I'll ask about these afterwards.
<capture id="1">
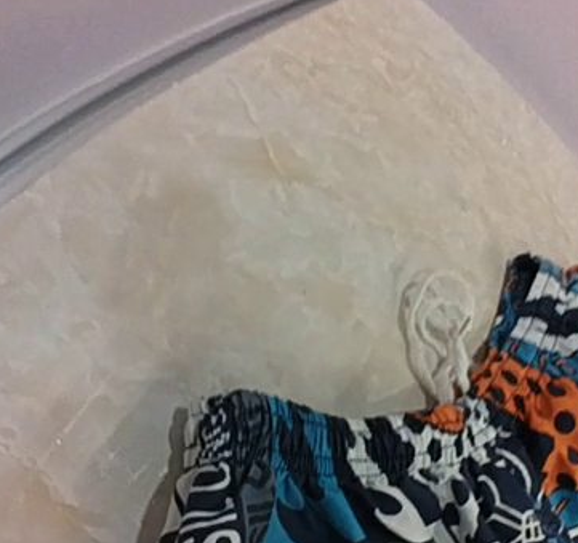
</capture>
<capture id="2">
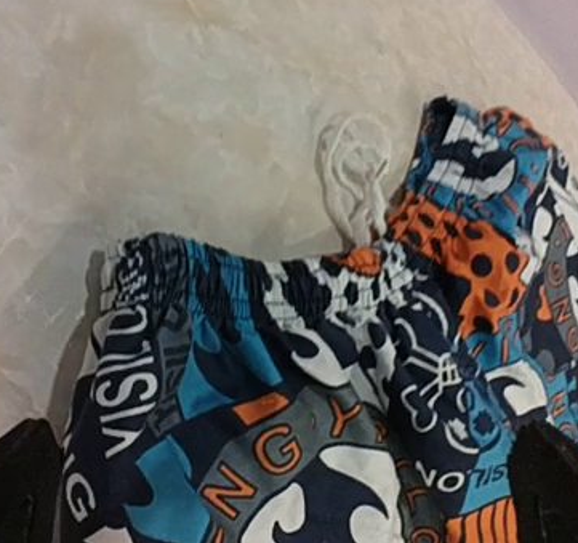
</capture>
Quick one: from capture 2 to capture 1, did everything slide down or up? down
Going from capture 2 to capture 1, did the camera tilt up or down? up
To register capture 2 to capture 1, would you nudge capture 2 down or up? down
